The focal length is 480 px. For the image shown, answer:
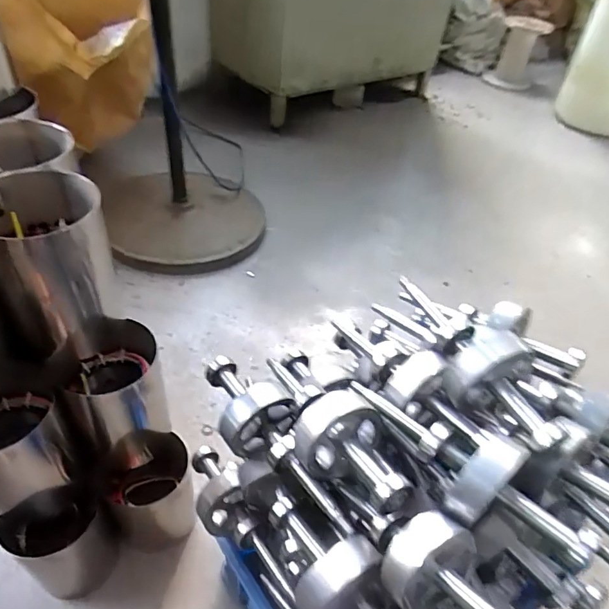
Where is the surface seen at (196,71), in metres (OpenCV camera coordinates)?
(-0.413, -0.858, 1.918)

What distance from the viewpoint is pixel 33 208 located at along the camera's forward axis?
50.9 centimetres

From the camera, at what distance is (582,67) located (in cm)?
189.1

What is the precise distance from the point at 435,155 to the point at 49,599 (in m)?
1.57

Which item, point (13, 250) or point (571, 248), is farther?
point (571, 248)

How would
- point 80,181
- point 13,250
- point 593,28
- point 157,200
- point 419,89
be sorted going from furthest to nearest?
point 419,89 → point 593,28 → point 157,200 → point 80,181 → point 13,250

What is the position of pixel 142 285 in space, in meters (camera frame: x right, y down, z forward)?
(-0.375, -0.038, 1.096)

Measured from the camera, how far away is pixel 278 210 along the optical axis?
1433 mm

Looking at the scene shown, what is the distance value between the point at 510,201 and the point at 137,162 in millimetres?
1139

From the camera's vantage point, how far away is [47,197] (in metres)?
0.51

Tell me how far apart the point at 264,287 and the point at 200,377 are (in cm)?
32.2

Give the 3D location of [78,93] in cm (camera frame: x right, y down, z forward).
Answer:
(-57.3, -52.2, 126.3)

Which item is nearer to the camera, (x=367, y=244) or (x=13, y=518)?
(x=13, y=518)

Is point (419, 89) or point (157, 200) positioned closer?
point (157, 200)

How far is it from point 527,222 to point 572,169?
0.39 m

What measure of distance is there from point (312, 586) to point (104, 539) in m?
0.44

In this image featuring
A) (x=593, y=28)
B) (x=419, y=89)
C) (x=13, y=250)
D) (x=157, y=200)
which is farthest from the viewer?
(x=419, y=89)

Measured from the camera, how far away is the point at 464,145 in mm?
1770

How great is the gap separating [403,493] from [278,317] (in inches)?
30.05

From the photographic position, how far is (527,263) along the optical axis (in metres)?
1.35

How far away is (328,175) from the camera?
157.1 centimetres

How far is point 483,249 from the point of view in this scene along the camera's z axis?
1.36 metres

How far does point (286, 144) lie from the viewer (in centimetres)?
171.7
